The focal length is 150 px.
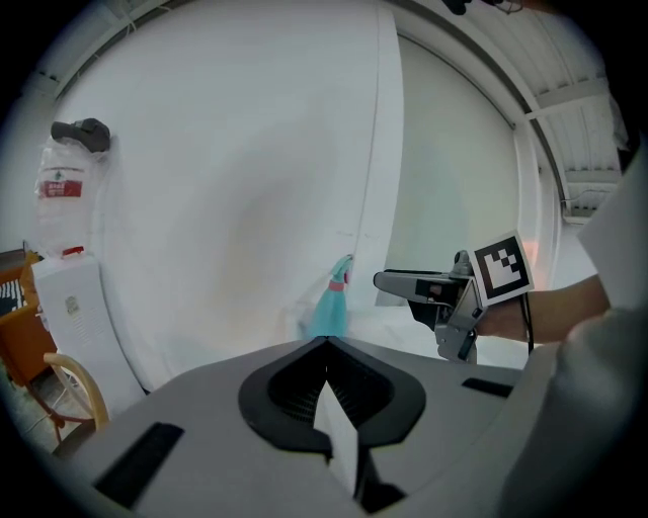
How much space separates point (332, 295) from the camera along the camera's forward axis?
11.76 inches

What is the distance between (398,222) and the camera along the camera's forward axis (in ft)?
1.842

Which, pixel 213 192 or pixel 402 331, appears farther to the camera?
pixel 402 331

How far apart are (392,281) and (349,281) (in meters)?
0.220

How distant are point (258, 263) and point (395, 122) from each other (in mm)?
559

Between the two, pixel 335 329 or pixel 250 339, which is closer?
pixel 335 329

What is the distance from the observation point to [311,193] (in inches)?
13.90

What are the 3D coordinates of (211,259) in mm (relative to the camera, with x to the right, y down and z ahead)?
(-293, 2, 341)

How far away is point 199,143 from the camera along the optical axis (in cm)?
27.9

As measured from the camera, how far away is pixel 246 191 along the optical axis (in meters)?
0.328

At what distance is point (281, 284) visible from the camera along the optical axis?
0.381m

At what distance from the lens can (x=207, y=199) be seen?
0.314m

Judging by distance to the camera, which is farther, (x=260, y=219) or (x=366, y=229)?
(x=366, y=229)

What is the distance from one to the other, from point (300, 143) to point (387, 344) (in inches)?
21.57

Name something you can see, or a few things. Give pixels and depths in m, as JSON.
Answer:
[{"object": "bottle", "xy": [326, 305], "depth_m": 0.299}]

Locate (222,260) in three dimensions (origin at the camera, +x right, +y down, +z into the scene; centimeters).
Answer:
(-26.1, 0.4, 34.7)

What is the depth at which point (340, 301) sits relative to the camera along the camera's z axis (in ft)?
0.997

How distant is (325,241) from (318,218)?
0.060m
